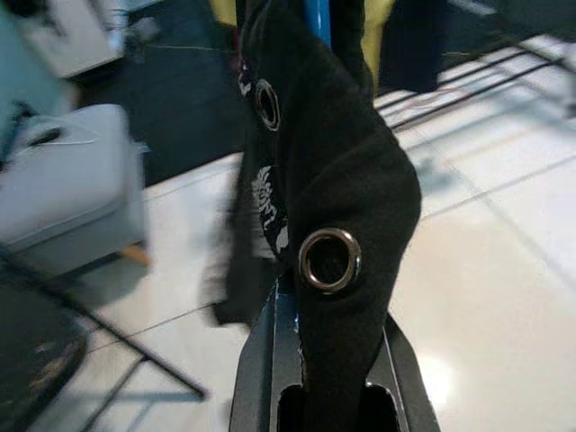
**For this image, determine the depth of the spot at x=359, y=260.
(A) 6 cm (B) 12 cm**
A

**Would you say the spot at x=440, y=216 sits under 60 cm away from the camera?
(A) No (B) Yes**
A

**Which is nearer to the camera, would you say: the spot at x=36, y=394 or the spot at x=155, y=364?
(A) the spot at x=155, y=364 (B) the spot at x=36, y=394**
B

